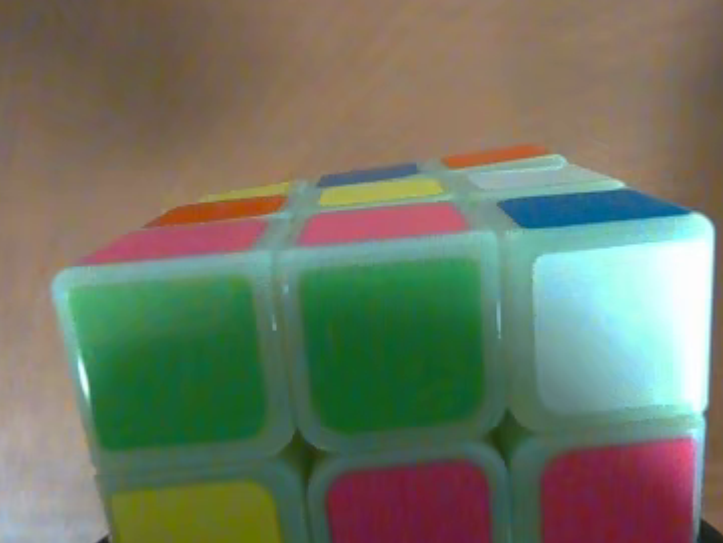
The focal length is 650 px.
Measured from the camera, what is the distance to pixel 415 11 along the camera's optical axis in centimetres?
19.0

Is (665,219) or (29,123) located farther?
(29,123)

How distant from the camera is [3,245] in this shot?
196 mm

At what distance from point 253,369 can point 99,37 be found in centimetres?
16.6

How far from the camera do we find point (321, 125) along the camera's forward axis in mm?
193

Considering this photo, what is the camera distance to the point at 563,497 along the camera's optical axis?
0.06 metres

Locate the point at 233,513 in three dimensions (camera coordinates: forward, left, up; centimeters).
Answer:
(6.2, 1.2, -2.3)

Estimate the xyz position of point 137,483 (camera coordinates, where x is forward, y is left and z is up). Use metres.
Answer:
(0.061, 0.020, -0.019)

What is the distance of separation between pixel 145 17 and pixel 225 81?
0.03m

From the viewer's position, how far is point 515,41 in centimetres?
19.0

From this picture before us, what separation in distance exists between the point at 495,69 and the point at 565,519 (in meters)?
0.16

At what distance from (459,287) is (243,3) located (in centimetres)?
16.1

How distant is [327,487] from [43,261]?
16.4cm

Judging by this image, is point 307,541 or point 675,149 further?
point 675,149

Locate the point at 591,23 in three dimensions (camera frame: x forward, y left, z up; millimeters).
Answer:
(189, -69, 74)

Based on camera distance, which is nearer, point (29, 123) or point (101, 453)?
point (101, 453)

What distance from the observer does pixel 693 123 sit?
0.19 metres

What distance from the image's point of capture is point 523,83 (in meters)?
0.19

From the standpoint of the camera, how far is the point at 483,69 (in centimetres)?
19.1

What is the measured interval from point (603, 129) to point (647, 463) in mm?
154

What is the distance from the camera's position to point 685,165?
0.19 metres
